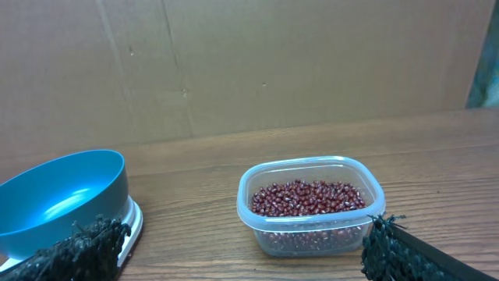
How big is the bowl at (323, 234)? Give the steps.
Actual size ≈ 14.9 cm
Edge pixels: (238, 214), (385, 200)
Size in the image = √((385 − 238)² + (214 − 200)²) = 148 px
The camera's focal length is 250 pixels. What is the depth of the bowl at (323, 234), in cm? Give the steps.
Distance from the camera = focal length × actual size ÷ size in the image = 250 × 14.9 ÷ 148 = 25.2 cm
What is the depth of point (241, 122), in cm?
62.7
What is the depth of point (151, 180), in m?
0.484
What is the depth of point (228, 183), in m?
0.439
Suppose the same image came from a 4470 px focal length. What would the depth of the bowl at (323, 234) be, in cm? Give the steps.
Distance from the camera = focal length × actual size ÷ size in the image = 4470 × 14.9 ÷ 148 = 450.0 cm
